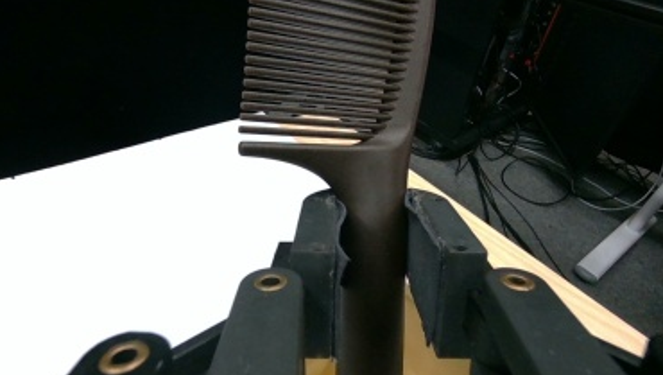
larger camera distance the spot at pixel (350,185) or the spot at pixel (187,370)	The spot at pixel (350,185)
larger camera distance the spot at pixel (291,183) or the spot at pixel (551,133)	The spot at pixel (551,133)
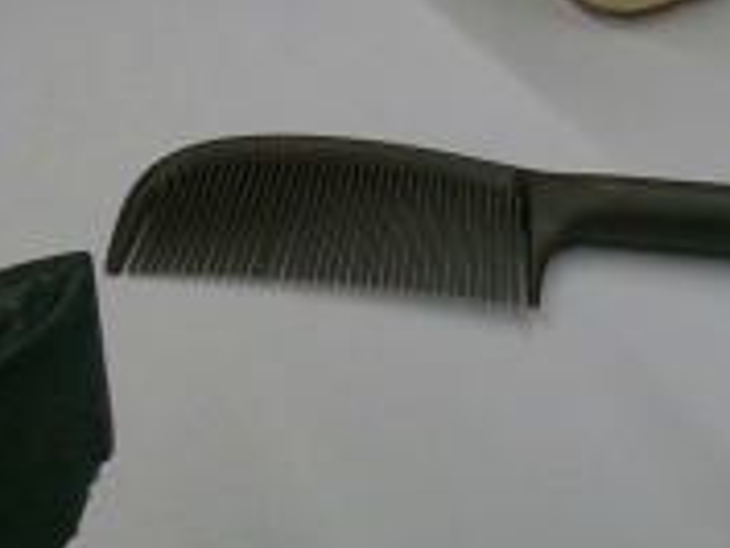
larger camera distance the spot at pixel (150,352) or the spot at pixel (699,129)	The spot at pixel (699,129)
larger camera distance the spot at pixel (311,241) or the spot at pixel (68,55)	The spot at pixel (68,55)
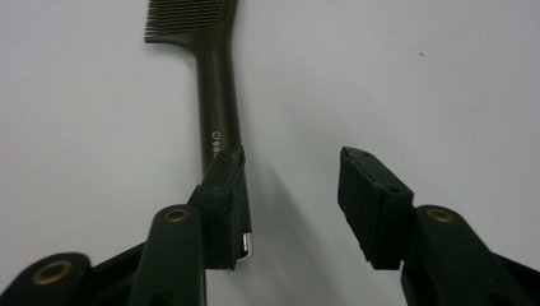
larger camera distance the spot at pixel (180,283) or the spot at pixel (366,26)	The spot at pixel (366,26)
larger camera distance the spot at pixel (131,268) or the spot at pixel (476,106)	The spot at pixel (476,106)
